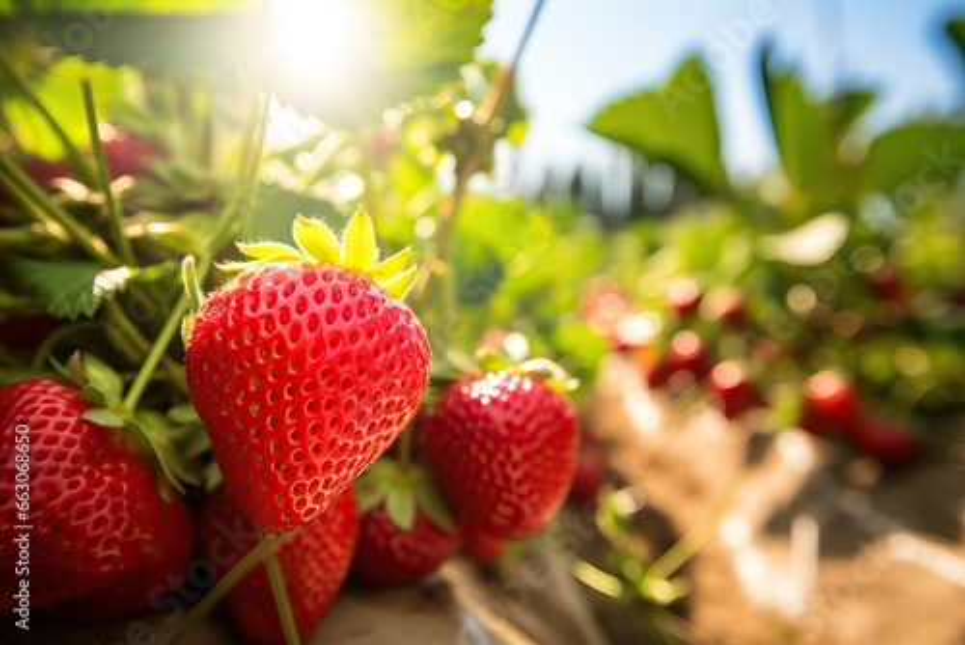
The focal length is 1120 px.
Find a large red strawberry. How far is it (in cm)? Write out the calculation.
Location: (305, 369)
Edges: (259, 524), (359, 211)
Size in pixels = sqrt((359 - 259)**2 + (524 - 211)**2) = 329 px
Actual size ~ 5.2 cm
Distance = focal length * actual size / size in pixels = 1120 * 5.2 / 329 = 17.7 cm
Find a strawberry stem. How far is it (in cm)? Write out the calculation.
Location: (105, 174)
Edges: (83, 80), (126, 263)
Size in pixels = sqrt((126 - 83)**2 + (263 - 80)**2) = 188 px
Actual size ~ 3.4 cm
Distance = focal length * actual size / size in pixels = 1120 * 3.4 / 188 = 20.3 cm
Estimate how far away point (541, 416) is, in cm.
22.0
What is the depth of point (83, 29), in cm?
21.9
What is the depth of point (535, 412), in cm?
22.0
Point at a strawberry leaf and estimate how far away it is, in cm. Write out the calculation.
Location: (269, 252)
Edges: (238, 248), (303, 257)
Size in pixels = sqrt((303 - 238)**2 + (257 - 248)**2) = 66 px
Actual size ~ 1.1 cm
Distance = focal length * actual size / size in pixels = 1120 * 1.1 / 66 = 18.7 cm
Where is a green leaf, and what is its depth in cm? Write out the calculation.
Location: (809, 136)
Edges: (769, 49), (832, 207)
Size in pixels = sqrt((832 - 769)**2 + (207 - 49)**2) = 170 px
Actual size ~ 7.9 cm
Distance = focal length * actual size / size in pixels = 1120 * 7.9 / 170 = 52.0 cm
